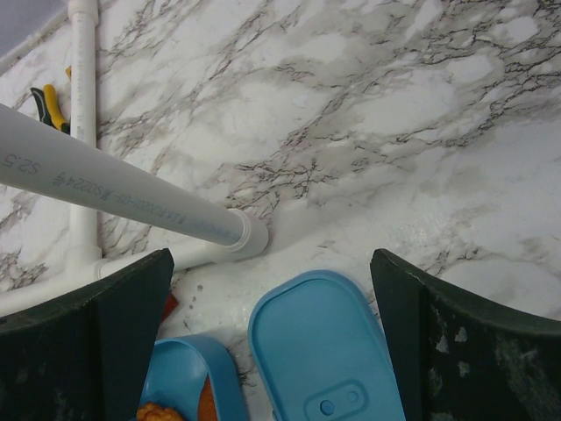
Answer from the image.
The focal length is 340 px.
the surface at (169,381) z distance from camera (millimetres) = 298
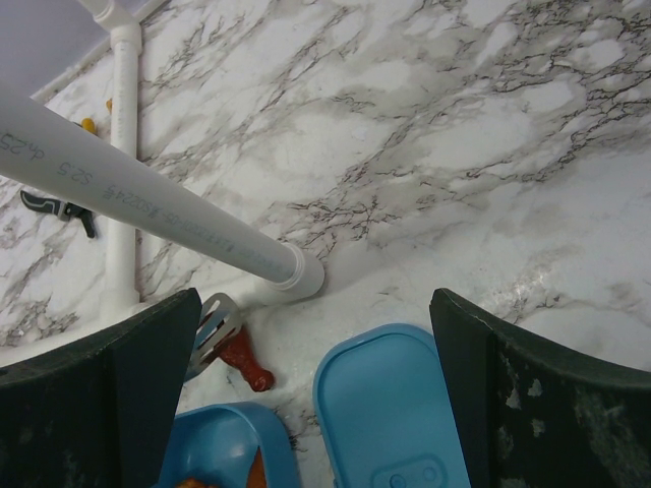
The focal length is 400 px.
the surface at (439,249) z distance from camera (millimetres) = 282
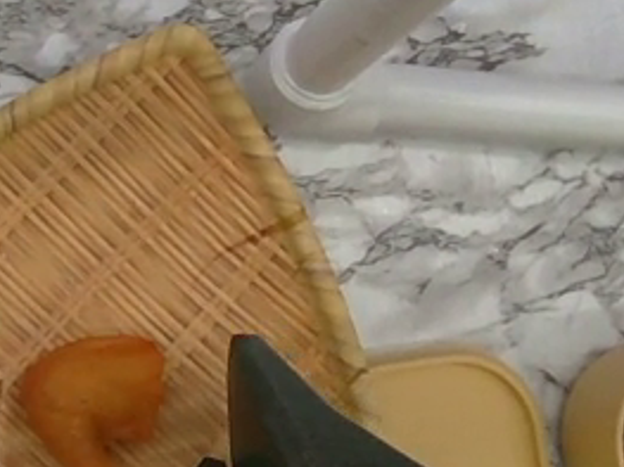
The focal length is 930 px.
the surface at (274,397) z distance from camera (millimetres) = 114
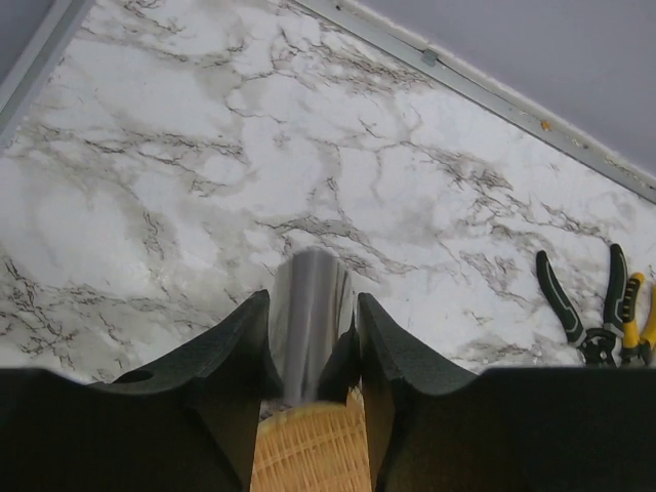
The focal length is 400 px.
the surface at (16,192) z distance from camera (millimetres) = 308
